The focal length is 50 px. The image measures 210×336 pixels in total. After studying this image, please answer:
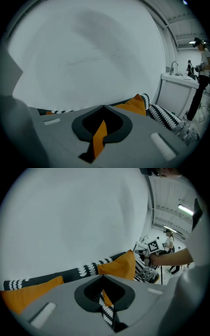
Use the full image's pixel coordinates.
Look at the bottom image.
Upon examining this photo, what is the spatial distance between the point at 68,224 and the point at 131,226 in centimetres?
65.7

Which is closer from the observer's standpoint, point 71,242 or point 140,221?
point 71,242

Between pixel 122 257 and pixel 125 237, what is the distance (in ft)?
0.974

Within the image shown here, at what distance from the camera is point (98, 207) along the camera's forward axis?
231mm

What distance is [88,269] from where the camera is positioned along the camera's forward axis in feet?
1.035

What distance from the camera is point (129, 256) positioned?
1.299ft

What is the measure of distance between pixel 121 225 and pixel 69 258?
1.602 feet

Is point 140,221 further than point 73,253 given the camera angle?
Yes

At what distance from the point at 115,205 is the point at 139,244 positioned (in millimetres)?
992

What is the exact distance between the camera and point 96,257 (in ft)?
1.280

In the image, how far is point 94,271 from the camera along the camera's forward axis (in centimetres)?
33.4

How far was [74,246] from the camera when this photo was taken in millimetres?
250

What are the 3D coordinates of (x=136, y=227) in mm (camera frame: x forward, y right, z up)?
(639, 494, 369)

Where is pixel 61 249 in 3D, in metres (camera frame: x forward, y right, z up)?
(0.210, -0.217, 0.010)

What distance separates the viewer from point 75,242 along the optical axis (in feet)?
0.800

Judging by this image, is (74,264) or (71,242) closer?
(71,242)

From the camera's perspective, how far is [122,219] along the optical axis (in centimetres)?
39.1
